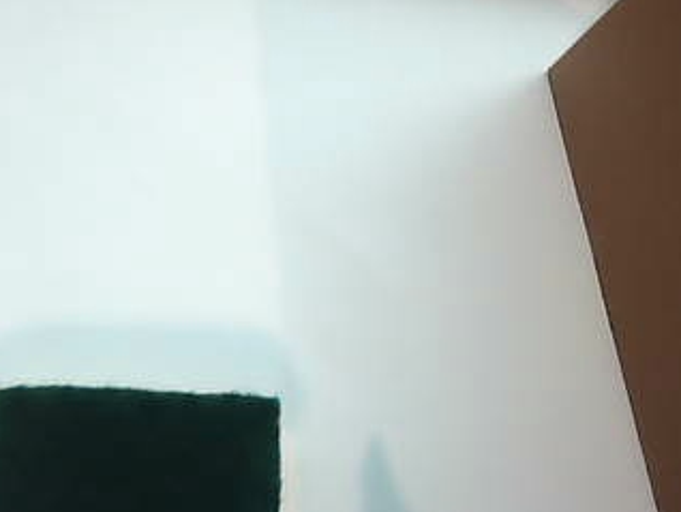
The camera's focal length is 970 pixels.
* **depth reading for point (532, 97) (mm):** 373
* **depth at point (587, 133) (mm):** 352
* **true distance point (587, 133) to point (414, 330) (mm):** 106
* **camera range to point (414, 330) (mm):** 307
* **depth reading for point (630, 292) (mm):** 329
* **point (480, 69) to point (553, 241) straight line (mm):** 73
